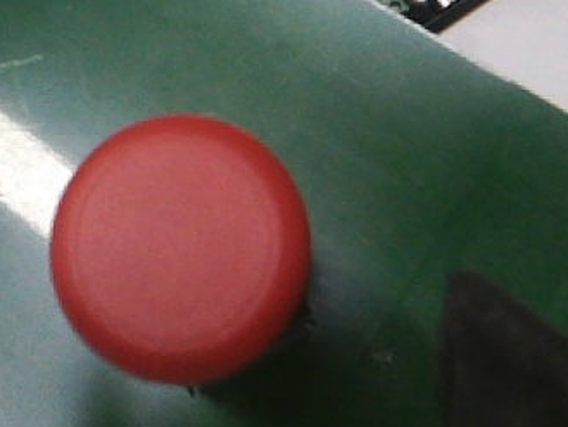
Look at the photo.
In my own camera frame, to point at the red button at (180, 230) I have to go up.
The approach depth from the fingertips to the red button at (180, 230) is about 0.5 inches.
